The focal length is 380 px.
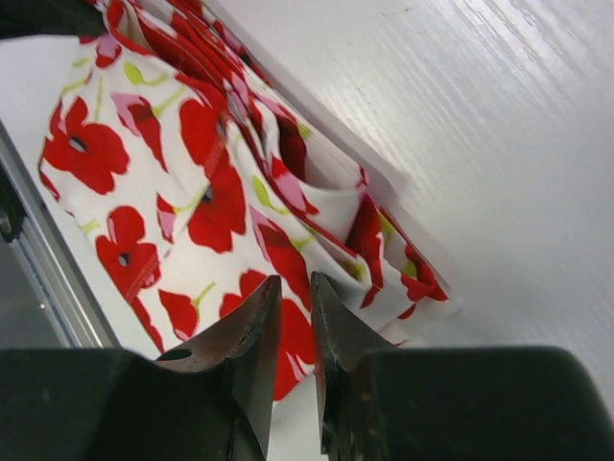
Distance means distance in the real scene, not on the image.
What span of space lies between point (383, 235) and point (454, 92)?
0.058m

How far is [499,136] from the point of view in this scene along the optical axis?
0.128m

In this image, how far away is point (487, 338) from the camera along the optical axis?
14.6 cm

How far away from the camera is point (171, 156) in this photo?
0.201 metres

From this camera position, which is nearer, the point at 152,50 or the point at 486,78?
the point at 486,78

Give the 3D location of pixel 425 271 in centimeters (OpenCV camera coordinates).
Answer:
(4.6, 1.5, 14.8)

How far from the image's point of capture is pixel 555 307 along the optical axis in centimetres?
13.0

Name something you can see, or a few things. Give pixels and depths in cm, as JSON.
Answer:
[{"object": "red-flower skirt", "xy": [191, 173], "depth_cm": 19.7}]

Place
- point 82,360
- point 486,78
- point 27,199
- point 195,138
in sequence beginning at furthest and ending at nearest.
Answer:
1. point 27,199
2. point 195,138
3. point 486,78
4. point 82,360

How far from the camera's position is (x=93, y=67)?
21.2 centimetres

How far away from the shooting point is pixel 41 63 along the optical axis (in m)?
0.316

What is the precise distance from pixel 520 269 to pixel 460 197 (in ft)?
0.108

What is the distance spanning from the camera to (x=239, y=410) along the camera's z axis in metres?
0.062

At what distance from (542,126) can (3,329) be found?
0.579 m

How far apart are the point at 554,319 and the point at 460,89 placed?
0.086m

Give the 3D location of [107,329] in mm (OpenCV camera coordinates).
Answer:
(-195, 94, 365)

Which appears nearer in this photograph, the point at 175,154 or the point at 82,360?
the point at 82,360

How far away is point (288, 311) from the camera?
0.563ft
